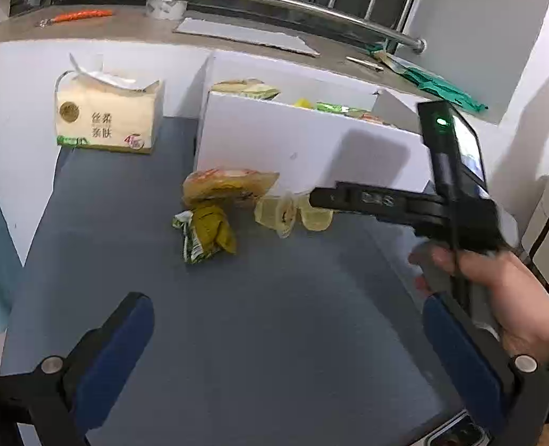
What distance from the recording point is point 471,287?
0.200 m

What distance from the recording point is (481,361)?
68 mm

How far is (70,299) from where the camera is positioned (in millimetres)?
209

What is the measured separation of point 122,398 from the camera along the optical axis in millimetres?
169

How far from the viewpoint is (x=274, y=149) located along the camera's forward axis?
315mm

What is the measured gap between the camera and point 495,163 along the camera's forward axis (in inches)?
29.79

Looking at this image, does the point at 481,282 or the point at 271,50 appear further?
the point at 271,50

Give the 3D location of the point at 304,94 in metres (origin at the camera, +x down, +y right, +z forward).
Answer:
(-0.201, 0.046, 0.480)

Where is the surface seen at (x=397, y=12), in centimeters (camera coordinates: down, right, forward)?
(-74.0, 43.2, 92.1)

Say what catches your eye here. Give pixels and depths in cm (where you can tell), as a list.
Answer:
- yellow-green packet (206,232): 26.5 cm
- orange packet (225,184): 26.7 cm
- tissue pack (105,119): 33.5 cm
- stone sill (127,24)
- blue-grey tabletop (243,335): 23.3 cm

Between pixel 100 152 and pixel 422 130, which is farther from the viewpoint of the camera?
pixel 100 152

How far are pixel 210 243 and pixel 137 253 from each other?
67 millimetres

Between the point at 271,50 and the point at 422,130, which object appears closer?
the point at 422,130

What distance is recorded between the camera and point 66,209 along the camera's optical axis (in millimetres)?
275

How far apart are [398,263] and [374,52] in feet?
2.435

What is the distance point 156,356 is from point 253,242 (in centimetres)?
14.7

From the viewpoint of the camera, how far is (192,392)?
7.39 inches

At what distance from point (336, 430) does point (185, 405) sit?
10.1 cm
